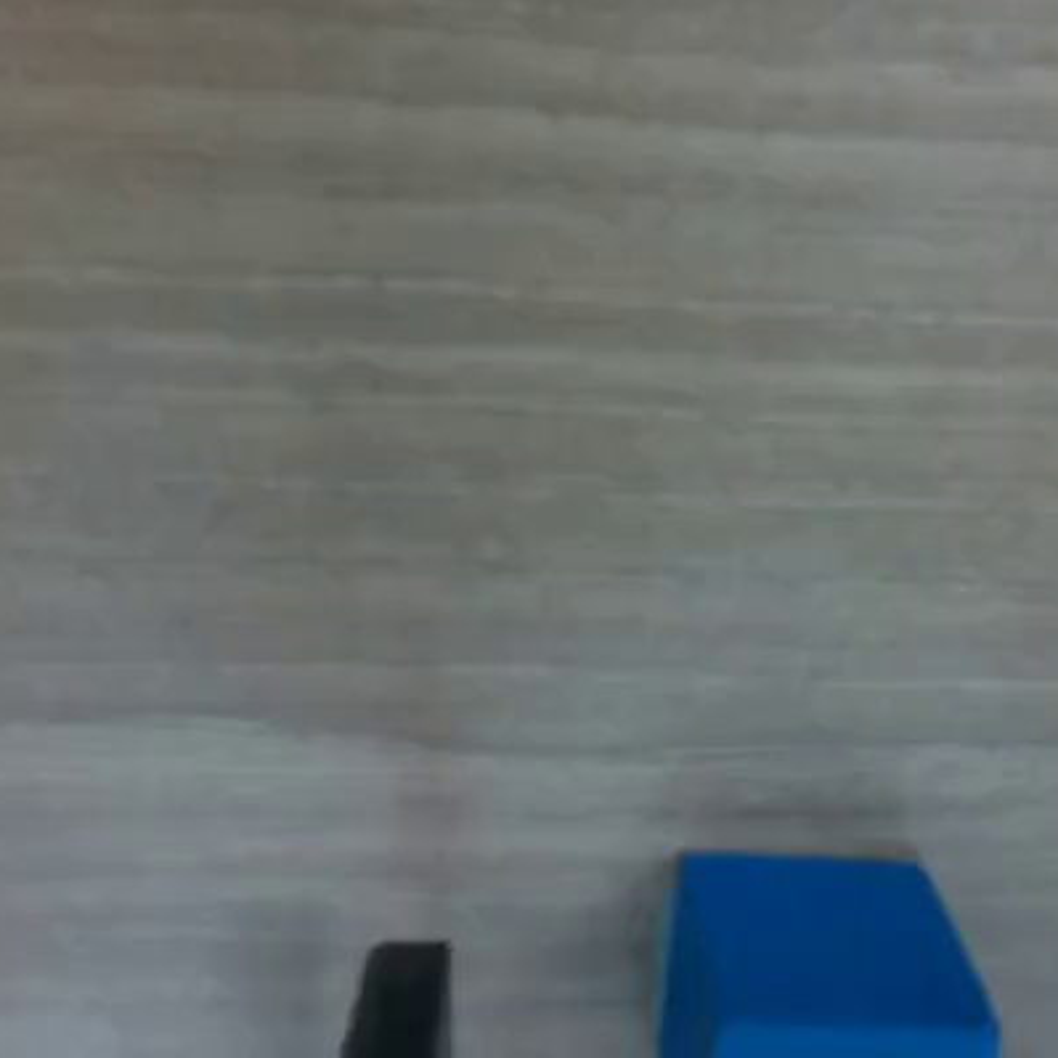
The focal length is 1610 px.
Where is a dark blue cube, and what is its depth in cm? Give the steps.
Pixel: (799, 958)
Endpoints: (666, 955), (966, 955)
Apparent size = 966 − 666 = 300 px
Actual size ≈ 3.0 cm
Distance from the camera = focal length × actual size / apparent size = 1610 × 3.0 / 300 = 16.1 cm
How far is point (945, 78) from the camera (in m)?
0.141
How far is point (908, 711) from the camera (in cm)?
16.1
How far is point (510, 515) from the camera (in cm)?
15.2
